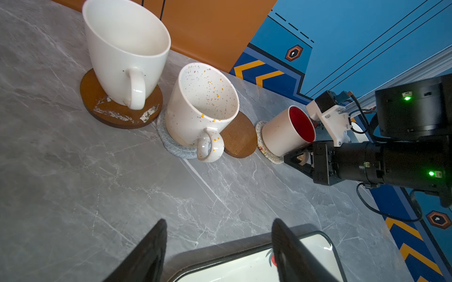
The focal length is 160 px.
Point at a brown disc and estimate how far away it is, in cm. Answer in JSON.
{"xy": [105, 110], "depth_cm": 21.9}
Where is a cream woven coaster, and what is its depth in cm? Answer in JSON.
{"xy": [262, 147], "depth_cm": 36.0}
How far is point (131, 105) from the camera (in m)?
0.17
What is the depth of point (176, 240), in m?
0.21
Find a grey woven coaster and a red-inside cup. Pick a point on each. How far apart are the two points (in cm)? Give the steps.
Grey woven coaster: pixel (171, 148), depth: about 24.9 cm
Red-inside cup: pixel (286, 133), depth: about 31.6 cm
Difference across the image: about 21.0 cm
Depth difference = 31.6 - 24.9 = 6.7 cm
Distance = sqrt(difference across the image^2 + depth difference^2) = sqrt(21.0^2 + 6.7^2) = 22.0 cm
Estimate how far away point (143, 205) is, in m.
0.20
